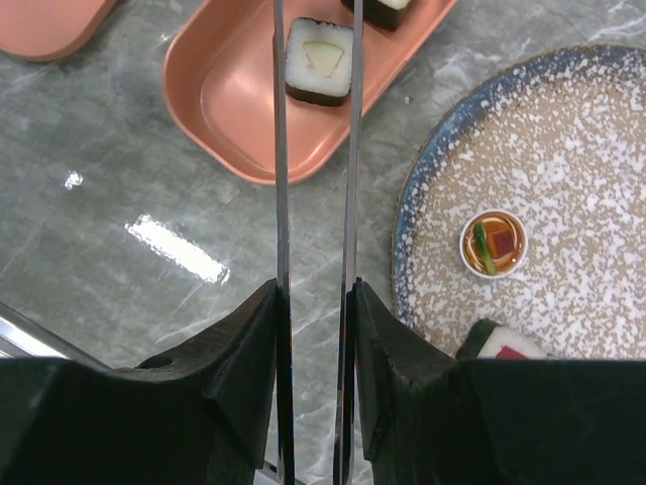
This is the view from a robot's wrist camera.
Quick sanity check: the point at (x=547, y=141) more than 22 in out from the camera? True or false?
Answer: False
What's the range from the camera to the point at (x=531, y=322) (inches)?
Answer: 10.5 in
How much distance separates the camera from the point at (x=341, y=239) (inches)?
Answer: 10.3 in
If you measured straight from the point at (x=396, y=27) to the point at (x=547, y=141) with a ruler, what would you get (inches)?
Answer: 4.9 in
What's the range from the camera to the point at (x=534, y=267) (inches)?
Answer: 10.4 in
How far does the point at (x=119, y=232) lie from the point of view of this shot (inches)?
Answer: 9.9 in
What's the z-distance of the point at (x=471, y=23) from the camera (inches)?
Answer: 10.3 in
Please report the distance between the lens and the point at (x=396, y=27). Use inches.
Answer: 9.7 in
